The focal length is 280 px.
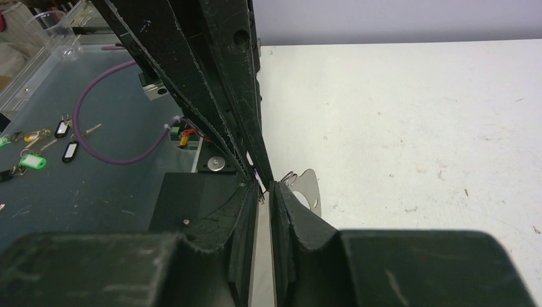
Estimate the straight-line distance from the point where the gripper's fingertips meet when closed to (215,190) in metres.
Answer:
0.31

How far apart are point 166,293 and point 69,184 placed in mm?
546

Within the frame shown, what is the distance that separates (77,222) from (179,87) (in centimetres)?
42.3

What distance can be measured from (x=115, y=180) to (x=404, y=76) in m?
0.59

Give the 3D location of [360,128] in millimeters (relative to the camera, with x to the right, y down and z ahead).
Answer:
(166, -44, 503)

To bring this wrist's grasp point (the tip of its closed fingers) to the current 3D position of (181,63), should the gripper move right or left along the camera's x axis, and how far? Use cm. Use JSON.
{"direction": "left", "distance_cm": 3.5}

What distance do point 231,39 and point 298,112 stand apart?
0.42 m

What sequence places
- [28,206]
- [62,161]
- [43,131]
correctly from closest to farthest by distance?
[28,206], [62,161], [43,131]

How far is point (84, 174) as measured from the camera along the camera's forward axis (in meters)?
0.48

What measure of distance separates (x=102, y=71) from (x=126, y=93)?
112 mm

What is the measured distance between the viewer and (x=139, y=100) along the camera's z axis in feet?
1.92

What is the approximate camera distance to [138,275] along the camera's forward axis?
0.03 m

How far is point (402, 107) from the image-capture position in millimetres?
528

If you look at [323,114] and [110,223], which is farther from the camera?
[323,114]

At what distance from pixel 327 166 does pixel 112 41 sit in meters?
0.65

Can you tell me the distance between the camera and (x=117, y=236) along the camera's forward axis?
3.5 cm

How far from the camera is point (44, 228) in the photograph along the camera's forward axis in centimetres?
42.8

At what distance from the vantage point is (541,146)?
457mm

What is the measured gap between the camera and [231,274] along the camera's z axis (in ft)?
0.25

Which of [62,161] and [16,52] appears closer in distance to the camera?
[62,161]

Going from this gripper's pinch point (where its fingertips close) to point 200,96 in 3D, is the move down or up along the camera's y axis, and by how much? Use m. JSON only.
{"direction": "up", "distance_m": 0.045}

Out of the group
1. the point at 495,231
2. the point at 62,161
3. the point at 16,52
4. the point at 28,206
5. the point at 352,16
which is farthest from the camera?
the point at 16,52

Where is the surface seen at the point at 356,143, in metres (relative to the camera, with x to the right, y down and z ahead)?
(0.153, -0.017, 0.484)

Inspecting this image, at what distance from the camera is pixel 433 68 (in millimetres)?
587

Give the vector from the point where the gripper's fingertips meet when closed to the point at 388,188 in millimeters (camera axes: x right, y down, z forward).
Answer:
(189, 38, 281)

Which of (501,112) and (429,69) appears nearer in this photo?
(501,112)

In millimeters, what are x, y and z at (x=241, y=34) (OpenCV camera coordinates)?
(-12, -53, 125)
